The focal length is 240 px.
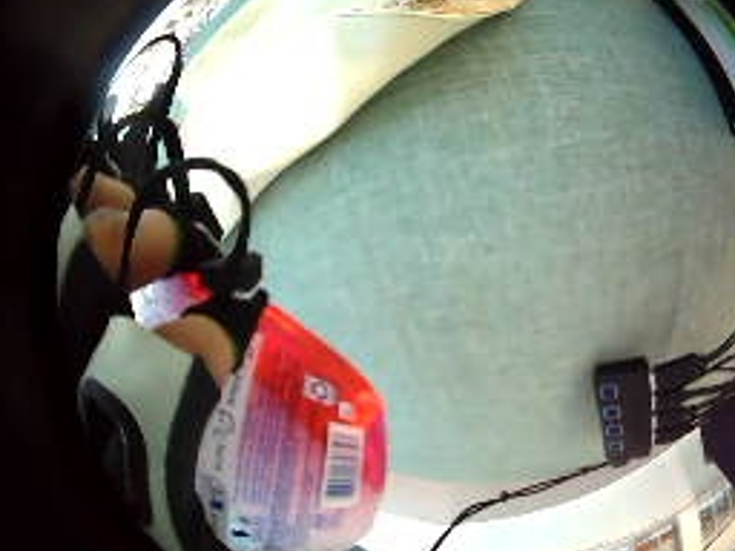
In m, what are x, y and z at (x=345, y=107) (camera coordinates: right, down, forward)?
(-0.016, -0.085, 0.102)

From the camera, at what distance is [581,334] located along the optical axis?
8.9 cm

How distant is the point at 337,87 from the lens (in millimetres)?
91

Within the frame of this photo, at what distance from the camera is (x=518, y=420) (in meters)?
0.126

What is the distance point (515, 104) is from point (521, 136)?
0.017 metres

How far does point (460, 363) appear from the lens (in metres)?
0.125

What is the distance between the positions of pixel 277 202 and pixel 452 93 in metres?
0.123

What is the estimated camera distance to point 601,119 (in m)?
0.053

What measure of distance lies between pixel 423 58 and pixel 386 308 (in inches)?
5.47

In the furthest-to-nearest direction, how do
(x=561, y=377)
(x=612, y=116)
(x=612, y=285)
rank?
(x=561, y=377), (x=612, y=285), (x=612, y=116)

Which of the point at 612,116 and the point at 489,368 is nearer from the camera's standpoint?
the point at 612,116

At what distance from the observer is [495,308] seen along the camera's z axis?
0.347 feet

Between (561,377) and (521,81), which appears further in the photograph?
(561,377)

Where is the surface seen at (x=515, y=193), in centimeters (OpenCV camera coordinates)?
(6.5, -3.7, 8.6)

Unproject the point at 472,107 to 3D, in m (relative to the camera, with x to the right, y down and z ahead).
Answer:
(0.044, -0.079, 0.082)

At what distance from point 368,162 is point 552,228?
0.318 feet

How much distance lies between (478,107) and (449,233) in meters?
0.064

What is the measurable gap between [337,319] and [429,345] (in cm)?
6.1

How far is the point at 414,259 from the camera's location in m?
0.117

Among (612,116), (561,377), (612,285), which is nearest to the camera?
(612,116)

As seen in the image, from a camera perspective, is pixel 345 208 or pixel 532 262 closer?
pixel 532 262

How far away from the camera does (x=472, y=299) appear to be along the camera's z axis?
0.110 metres

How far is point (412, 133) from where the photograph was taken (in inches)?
3.90
